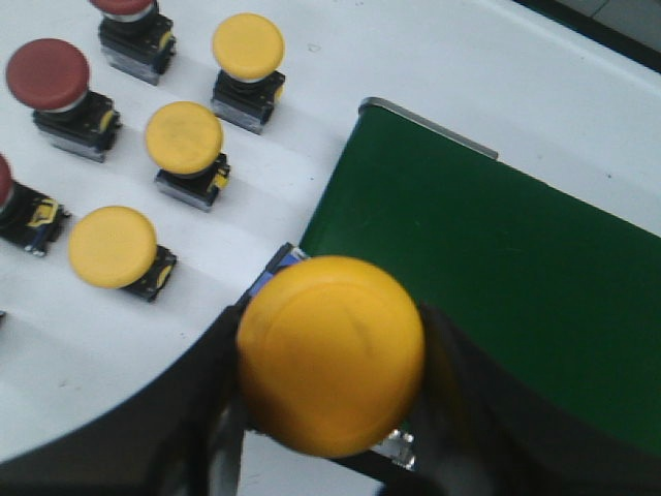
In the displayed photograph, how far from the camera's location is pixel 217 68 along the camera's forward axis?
1.134 feet

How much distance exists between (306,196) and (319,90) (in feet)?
0.259

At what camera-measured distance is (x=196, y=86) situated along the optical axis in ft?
1.115

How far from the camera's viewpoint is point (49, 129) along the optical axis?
286 mm

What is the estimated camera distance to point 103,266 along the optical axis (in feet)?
0.752

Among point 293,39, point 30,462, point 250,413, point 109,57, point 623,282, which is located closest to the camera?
point 30,462

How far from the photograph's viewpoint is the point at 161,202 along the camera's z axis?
0.316m

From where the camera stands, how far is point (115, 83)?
33.1cm

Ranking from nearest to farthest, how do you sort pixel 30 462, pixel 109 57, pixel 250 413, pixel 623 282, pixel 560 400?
pixel 30 462 → pixel 250 413 → pixel 560 400 → pixel 623 282 → pixel 109 57

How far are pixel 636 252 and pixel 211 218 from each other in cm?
24.7

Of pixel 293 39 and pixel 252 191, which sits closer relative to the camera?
pixel 252 191

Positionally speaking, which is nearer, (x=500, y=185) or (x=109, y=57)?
(x=500, y=185)

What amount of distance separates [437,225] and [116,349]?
0.193 metres

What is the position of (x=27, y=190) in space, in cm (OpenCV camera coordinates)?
(-15.8, -1.8, 26.6)

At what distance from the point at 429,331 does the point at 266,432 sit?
0.133 feet

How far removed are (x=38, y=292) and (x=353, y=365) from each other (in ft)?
0.838

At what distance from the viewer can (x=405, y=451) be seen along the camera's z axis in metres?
0.253

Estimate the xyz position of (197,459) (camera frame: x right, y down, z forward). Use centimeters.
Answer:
(-2.0, 3.5, 7.6)

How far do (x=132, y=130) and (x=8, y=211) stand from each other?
0.098 meters

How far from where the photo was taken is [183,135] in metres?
0.251

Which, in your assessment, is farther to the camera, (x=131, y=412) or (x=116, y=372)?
(x=116, y=372)

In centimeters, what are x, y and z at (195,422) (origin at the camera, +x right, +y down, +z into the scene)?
(-2.0, 2.9, 7.6)

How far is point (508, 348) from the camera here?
0.256 meters
